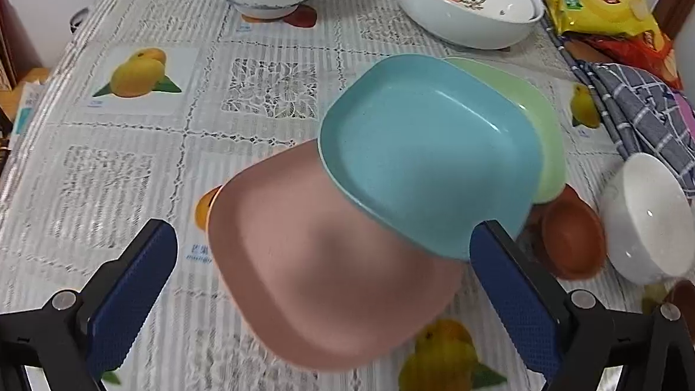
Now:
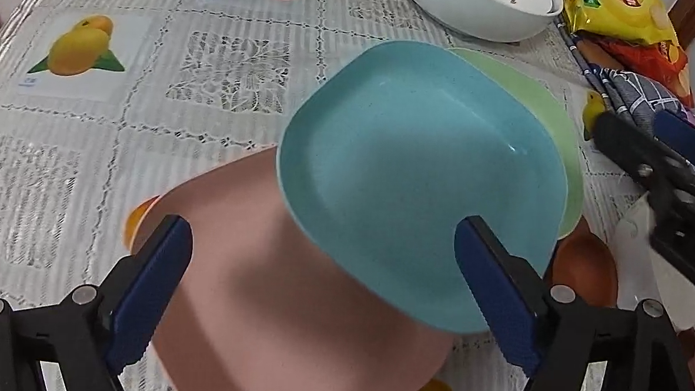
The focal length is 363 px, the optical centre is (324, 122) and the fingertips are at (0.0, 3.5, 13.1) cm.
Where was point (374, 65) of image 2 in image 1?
[384, 75]
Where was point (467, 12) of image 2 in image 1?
[459, 28]
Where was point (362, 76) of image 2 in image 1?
[376, 84]
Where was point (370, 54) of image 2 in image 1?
[380, 67]
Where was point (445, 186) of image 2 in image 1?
[446, 166]
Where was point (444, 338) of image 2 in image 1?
[455, 268]
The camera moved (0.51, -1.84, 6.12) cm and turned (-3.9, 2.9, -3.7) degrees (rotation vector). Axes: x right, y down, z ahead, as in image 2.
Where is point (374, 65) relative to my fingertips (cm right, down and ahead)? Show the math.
Same point in image 1: (384, 75)
Lens distortion: small
Corrected for the turn = (384, 75) rotated by (3.9, -2.9, 3.7) degrees = (370, 53)
Disparity in y = 53 − 65 = -12 px
Pixels from centre = 53 − 122 = -69 px
Depth = (focal length × move down − pixels from centre × move ahead) / disparity = (363 × (-1.84) − (-69) × 6.12) / (-12) = (-667.92 − (-422.28)) / (-12) = -245.64 / (-12) = 20.5 cm
Right of the camera = (x − centre x) × depth / focal length = (374 − 324) × 20.5 / 363 = 2.8 cm
Down from the camera = (y − centre y) × depth / focal length = (65 − 122) × 20.5 / 363 = -3.2 cm
Offset = (right, down, depth) − fingertips = (2.8, -3.2, 20.5) − (0.0, 3.5, 13.1) = (2.8, -6.7, 7.4) cm
If I closed now, would that point be between the fingertips? no
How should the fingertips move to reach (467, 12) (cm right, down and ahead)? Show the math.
Same point in image 1: (459, 28)
Lens distortion: noticeable, but triangulation still works here
Corrected for the turn = (459, 28) rotated by (3.9, -2.9, 3.7) degrees = (447, 11)
Disparity in x = 447 − 467 = -20 px
Pixels from centre = 447 − 324 = 123 px
Depth = (focal length × move right − pixels from centre × move ahead) / disparity = (363 × 0.51 − 123 × 6.12) / (-20) = (185.13 − 752.76) / (-20) = -567.63 / (-20) = 28.4 cm
Right of the camera ≈ 12.2 cm
Down from the camera ≈ -9.4 cm
Offset = (right, down, depth) − fingertips = (12.2, -9.4, 28.4) − (0.0, 3.5, 13.1) = (12.2, -12.9, 15.3) cm
If I closed now, would that point be between the fingertips? no
